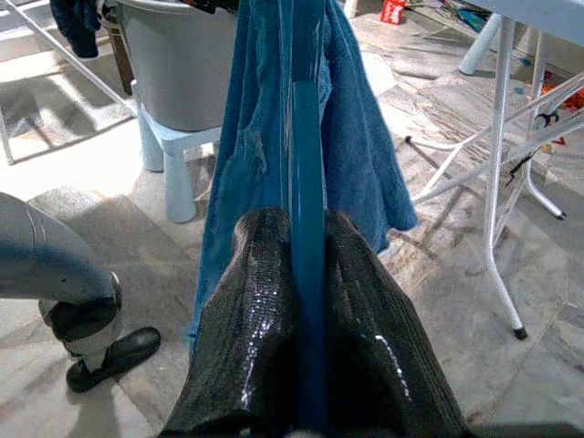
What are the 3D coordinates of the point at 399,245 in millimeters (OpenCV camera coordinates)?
(321, 89, 1098)

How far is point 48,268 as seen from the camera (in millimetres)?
395

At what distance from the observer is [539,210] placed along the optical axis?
1.26 m

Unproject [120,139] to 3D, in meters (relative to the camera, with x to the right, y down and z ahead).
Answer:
(-0.581, -0.263, 1.269)

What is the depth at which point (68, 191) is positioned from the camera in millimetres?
1100

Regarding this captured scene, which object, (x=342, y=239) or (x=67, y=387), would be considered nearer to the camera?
(x=342, y=239)

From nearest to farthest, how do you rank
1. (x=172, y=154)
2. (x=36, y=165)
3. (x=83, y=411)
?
1. (x=83, y=411)
2. (x=172, y=154)
3. (x=36, y=165)

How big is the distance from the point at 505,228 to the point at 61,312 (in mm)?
1211

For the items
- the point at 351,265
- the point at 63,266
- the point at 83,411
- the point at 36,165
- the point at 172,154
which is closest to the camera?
the point at 351,265

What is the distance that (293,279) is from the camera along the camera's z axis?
6.7 centimetres

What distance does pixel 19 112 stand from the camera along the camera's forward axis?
4.247ft

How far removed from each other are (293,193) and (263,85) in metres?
0.10

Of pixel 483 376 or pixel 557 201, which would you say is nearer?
pixel 483 376

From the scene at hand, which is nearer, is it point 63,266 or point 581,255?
point 63,266

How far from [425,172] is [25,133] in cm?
136.9

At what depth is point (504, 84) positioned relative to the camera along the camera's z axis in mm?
762

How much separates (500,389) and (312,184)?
101.7cm

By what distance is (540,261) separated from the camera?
1120mm

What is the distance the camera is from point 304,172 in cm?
7.6

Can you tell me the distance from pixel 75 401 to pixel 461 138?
1.50 metres

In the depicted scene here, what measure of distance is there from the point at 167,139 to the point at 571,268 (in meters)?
1.22

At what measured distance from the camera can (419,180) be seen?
128.5cm

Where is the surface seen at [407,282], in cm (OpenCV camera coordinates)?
(32.0, 18.3, 101.9)
